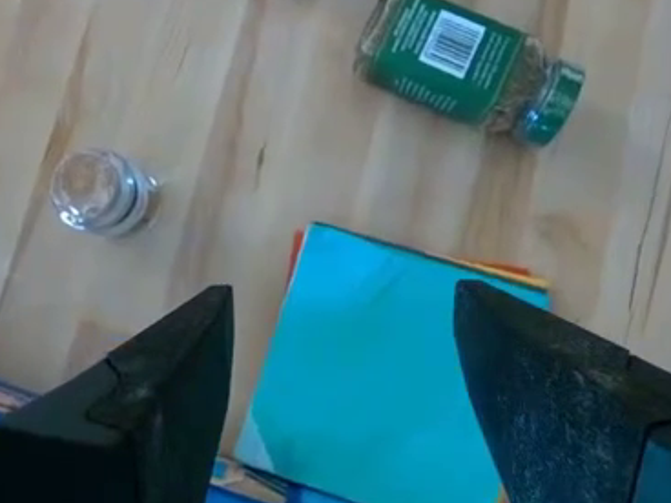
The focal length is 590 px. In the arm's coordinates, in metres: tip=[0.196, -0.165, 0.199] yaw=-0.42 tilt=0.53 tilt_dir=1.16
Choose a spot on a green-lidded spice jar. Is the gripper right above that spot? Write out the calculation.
Green-lidded spice jar: at (443, 55)
Where the gripper would land: (306, 309)
Gap right in the picture ≈ 0.067 m
Gap up in the picture ≈ 0.121 m
Picture right, in the arm's axes = (cos(yaw), sin(yaw)) = (cos(-0.42), sin(-0.42)) = (0.913, -0.408)
Picture up, in the arm's axes = (-sin(yaw), cos(yaw)) = (0.408, 0.913)
Move = gap right * picture right + gap up * picture up = 0.067 * (0.913, -0.408) + 0.121 * (0.408, 0.913) = (0.111, 0.083) m
Target = tip + move = (0.196, -0.165) + (0.111, 0.083) = (0.307, -0.082) m
Length of the move = sqrt(0.111^2 + 0.083^2) = 0.139 m
Lined up (within 0.02 m)? 0.139 >= 0.02, so no
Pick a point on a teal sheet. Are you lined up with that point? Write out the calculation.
Teal sheet: at (361, 423)
Where the gripper would land: (306, 309)
Gap right in the picture ≈ 0.026 m
Gap up in the picture ≈ -0.056 m
Picture right, in the arm's axes = (cos(yaw), sin(yaw)) = (cos(-0.42), sin(-0.42)) = (0.913, -0.408)
Picture up, in the arm's axes = (-sin(yaw), cos(yaw)) = (0.408, 0.913)
Move = gap right * picture right + gap up * picture up = 0.026 * (0.913, -0.408) + (-0.056) * (0.408, 0.913) = (0.001, -0.062) m
Target = tip + move = (0.196, -0.165) + (0.001, -0.062) = (0.197, -0.227) m
Length of the move = sqrt(0.001^2 + (-0.062)^2) = 0.062 m
Lined up (within 0.02 m)? 0.062 >= 0.02, so no
